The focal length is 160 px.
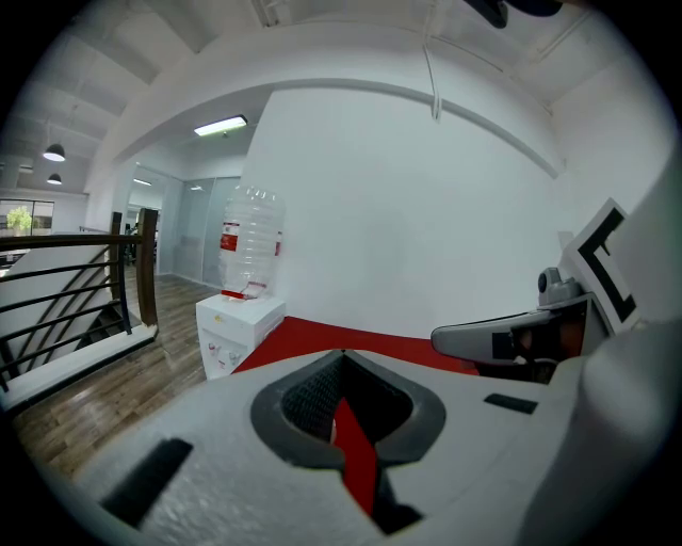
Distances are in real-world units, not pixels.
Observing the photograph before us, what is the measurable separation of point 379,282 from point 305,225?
0.444m

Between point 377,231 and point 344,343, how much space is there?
516 millimetres

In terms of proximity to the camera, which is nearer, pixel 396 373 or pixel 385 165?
pixel 396 373

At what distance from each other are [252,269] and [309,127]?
31.46 inches

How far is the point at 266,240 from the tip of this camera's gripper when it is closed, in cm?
57.6

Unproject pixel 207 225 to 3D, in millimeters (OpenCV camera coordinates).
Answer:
(-3169, -1103, 3081)

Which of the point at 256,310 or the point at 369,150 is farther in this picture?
the point at 369,150

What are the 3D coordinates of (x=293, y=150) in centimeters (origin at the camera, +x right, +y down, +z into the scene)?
(-25.0, -63.4, 70.6)

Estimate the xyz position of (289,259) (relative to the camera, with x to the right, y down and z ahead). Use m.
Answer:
(-0.254, -0.061, 0.762)

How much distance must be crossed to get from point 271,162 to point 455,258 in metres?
1.075

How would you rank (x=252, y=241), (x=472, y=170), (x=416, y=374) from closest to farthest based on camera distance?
(x=416, y=374)
(x=252, y=241)
(x=472, y=170)

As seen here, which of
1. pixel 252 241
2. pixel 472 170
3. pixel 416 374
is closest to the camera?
pixel 416 374

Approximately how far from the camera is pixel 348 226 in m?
0.727

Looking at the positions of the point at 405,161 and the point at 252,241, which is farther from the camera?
the point at 405,161

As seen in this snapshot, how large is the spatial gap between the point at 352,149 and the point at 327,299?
75.5cm

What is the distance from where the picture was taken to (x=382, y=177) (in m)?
0.694

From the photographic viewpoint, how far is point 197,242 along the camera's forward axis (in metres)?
3.135

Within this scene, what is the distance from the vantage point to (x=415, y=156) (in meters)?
0.669

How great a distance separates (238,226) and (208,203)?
4076 mm

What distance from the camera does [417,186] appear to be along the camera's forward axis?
685mm

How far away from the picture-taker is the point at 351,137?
68.1 cm

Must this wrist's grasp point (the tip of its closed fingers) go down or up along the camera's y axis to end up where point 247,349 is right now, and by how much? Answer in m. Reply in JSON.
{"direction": "down", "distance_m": 0.230}

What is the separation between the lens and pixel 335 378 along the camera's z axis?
0.307 feet

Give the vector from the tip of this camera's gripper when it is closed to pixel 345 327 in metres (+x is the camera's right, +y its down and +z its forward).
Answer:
(0.014, 0.226, 0.669)

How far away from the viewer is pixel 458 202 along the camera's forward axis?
0.676 meters

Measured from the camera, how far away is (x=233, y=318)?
498 mm

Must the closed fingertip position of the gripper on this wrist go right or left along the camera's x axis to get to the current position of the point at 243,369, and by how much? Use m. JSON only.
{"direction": "left", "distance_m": 0.288}
